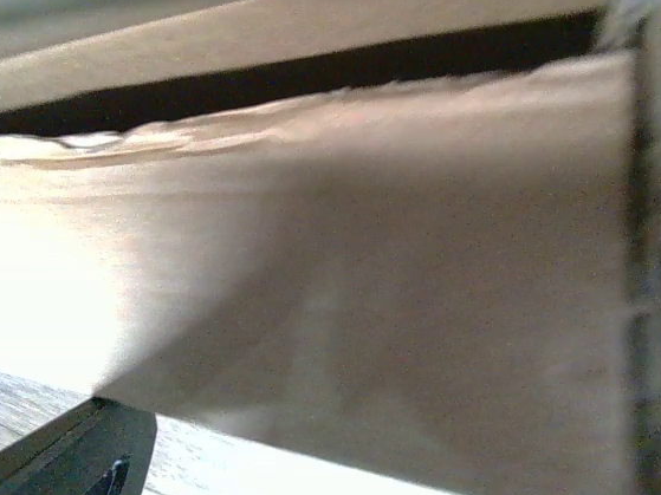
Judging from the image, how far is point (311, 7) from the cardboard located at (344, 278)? Approximately 9.3 cm.
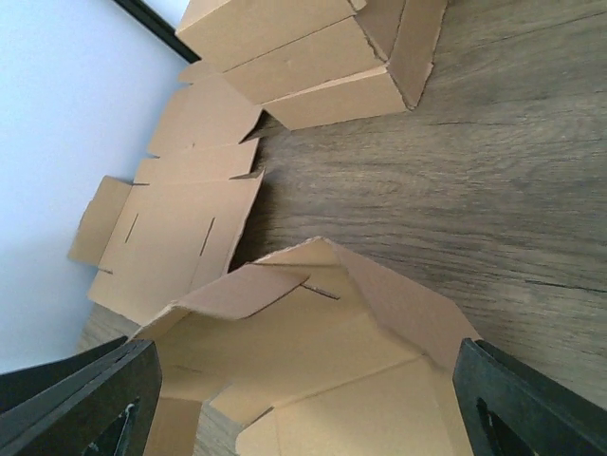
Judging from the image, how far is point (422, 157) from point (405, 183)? Approximately 3.0 cm.
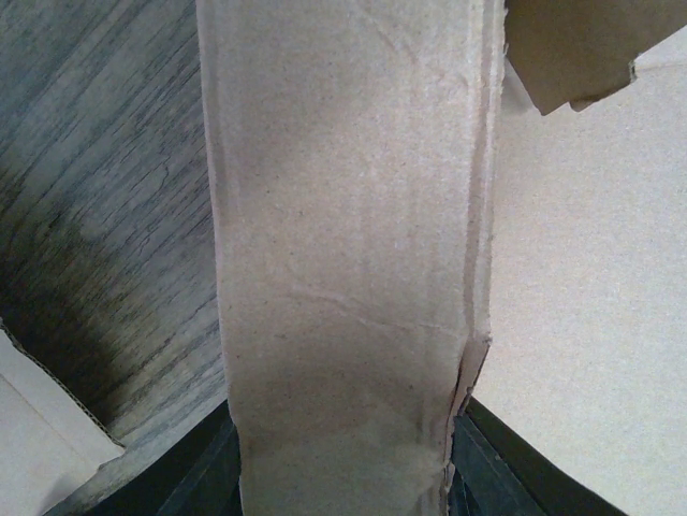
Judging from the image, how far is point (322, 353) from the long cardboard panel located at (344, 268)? Approximately 1.6 cm.
